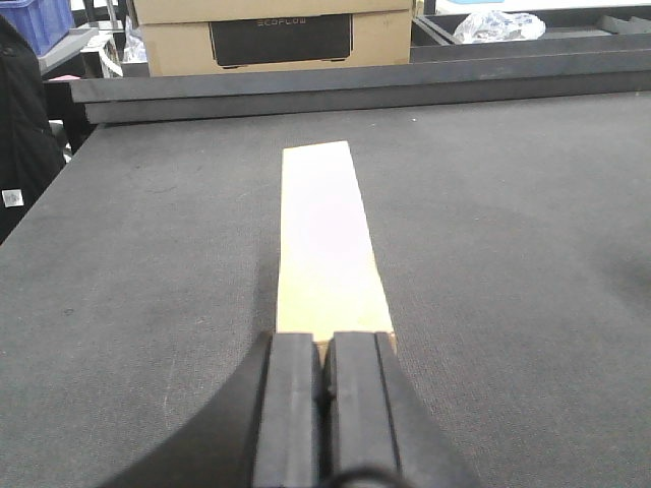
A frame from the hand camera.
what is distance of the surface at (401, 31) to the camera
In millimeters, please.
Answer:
885 mm
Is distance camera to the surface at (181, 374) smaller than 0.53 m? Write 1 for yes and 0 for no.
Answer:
1
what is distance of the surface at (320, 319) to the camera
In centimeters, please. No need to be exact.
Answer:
23 cm
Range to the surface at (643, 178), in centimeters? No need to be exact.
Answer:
65 cm
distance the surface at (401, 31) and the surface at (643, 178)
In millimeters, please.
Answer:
452 mm
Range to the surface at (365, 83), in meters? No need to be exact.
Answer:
0.88 m
